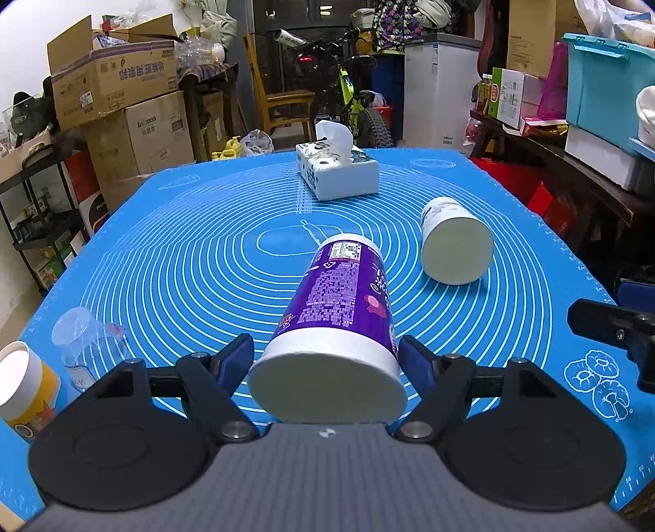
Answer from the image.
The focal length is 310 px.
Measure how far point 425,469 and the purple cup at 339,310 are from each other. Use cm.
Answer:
8.7 cm
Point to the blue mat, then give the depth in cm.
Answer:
163,254, 32.5 cm
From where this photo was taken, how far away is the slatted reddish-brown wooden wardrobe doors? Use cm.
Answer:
This photo doesn't show any slatted reddish-brown wooden wardrobe doors.
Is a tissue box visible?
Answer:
yes
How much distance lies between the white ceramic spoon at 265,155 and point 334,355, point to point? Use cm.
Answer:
I don't see a white ceramic spoon.
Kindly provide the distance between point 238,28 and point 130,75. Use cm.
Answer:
124.2 cm
